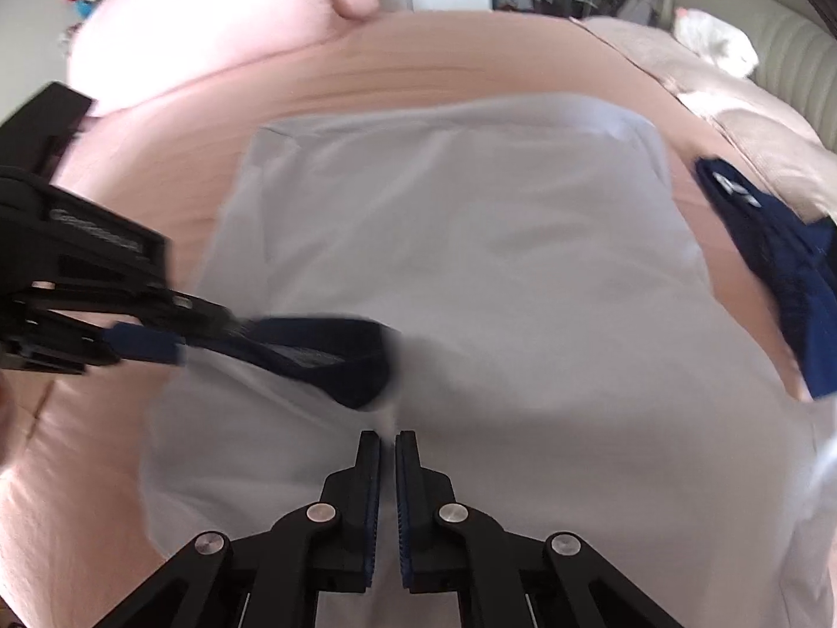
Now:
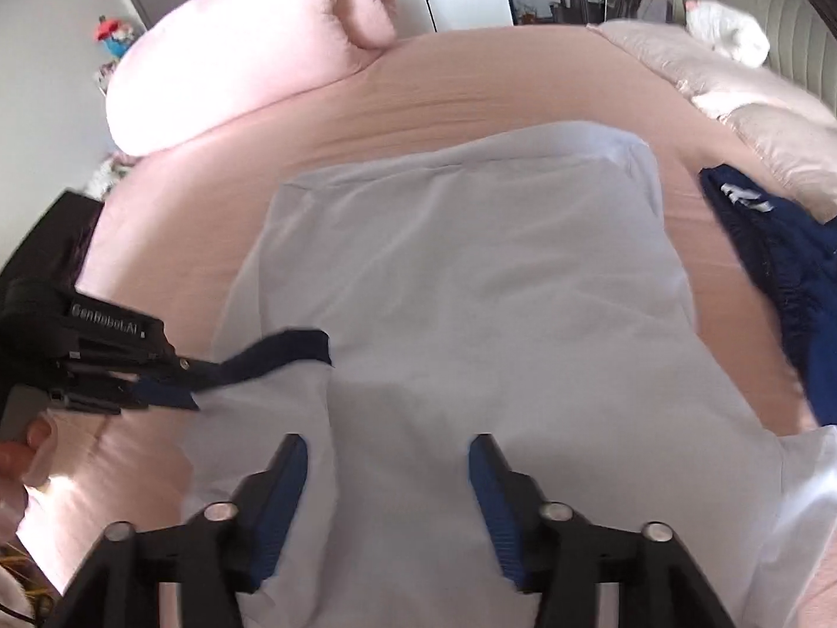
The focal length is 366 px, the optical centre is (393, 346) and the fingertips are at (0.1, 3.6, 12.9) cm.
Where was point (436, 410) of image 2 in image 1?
[472, 365]
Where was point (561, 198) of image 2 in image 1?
[569, 164]
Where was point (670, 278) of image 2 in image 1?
[685, 249]
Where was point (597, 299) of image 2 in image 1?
[616, 262]
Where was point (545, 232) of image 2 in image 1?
[562, 194]
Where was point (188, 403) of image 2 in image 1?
[171, 359]
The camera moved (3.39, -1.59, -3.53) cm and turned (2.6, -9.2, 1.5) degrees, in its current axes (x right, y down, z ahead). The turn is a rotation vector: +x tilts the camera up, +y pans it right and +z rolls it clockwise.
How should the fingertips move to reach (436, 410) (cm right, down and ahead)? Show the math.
Same point in image 1: (472, 365)
Lens distortion: small
Corrected for the turn = (472, 365) rotated by (-2.6, 9.2, -1.5) degrees = (537, 380)
Shift in x = 537 - 436 = 101 px
Pixels from centre = 537 - 393 = 144 px
Depth = (focal length · move right - pixels from centre · move ahead) / shift = (366 · 3.39 - 144 · (-3.53)) / 101 = (1240.74 - (-508.32)) / 101 = 1749.06 / 101 = 17.3 cm
Right of the camera = (x - centre x) · depth / focal length = (436 - 393) · 17.3 / 366 = 2.0 cm
Down from the camera = (y - centre y) · depth / focal length = (410 - 346) · 17.3 / 366 = 3.0 cm
Offset = (right, down, depth) - fingertips = (2.0, 3.0, 17.3) - (0.1, 3.6, 12.9) = (1.9, -0.6, 4.4) cm
Would closing now pinch that exact spot? no
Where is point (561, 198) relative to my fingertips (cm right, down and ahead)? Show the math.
Same point in image 1: (569, 164)
Lens distortion: too large to triangulate
Estimated depth ≈ 24.0 cm
Right of the camera ≈ 12.7 cm
Down from the camera ≈ -11.2 cm
Offset = (right, down, depth) - fingertips = (12.7, -11.2, 24.0) - (0.1, 3.6, 12.9) = (12.6, -14.8, 11.1) cm
Would closing now pinch that exact spot? no
